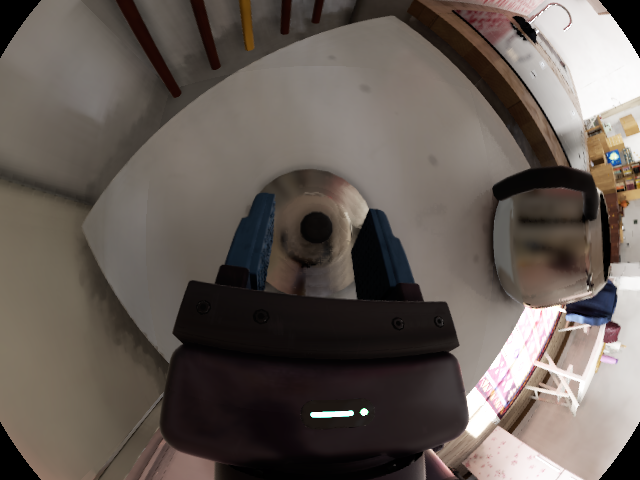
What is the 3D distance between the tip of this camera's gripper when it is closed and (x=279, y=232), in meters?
0.05

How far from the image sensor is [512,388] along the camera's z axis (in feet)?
4.16

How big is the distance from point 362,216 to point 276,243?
0.08 m

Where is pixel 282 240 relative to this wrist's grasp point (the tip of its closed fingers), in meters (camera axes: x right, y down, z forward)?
(-0.028, 0.009, 0.043)

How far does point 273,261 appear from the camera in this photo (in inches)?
6.99

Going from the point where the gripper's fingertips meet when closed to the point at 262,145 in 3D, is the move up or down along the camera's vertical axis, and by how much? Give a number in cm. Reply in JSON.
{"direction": "up", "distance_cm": 8.2}

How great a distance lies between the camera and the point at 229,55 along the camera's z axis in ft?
0.94

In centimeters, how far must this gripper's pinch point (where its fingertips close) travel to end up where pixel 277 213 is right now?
5.7

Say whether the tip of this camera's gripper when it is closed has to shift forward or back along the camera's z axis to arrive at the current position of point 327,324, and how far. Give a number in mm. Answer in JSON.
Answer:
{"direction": "back", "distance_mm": 69}

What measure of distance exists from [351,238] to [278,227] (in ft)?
0.20

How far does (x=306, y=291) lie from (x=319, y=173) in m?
0.10

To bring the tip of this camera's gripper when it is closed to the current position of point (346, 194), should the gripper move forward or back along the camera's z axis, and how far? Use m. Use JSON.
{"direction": "forward", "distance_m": 0.061}

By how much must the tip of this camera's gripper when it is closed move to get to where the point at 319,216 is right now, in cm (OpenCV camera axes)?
(0.1, -0.8, 2.6)

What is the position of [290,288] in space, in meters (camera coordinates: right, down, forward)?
(-0.025, 0.041, 0.184)

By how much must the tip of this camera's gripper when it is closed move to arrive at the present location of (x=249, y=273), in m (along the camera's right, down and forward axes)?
(-0.024, 0.021, -0.054)

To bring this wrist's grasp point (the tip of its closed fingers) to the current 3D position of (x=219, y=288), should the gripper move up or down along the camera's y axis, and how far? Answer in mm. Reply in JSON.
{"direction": "down", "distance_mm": 24}

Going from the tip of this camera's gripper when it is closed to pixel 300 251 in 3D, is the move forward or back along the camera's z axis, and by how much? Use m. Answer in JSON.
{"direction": "forward", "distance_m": 0.044}

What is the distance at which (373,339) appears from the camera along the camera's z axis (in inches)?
2.40

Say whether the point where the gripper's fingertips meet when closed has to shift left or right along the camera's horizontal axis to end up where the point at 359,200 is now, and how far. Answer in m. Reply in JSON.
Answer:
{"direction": "right", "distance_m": 0.037}

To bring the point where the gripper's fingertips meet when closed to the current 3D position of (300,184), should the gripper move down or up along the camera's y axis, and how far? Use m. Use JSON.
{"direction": "up", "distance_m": 0.039}
